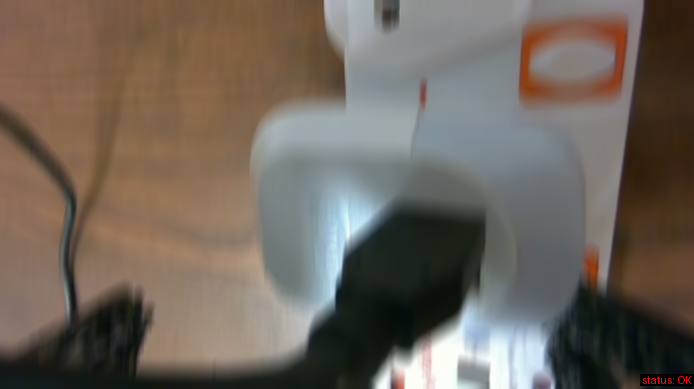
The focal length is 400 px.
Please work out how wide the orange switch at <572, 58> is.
Around 0.6 in
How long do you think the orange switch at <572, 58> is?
Around 0.8 in
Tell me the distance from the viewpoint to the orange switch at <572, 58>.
Around 3.3 in
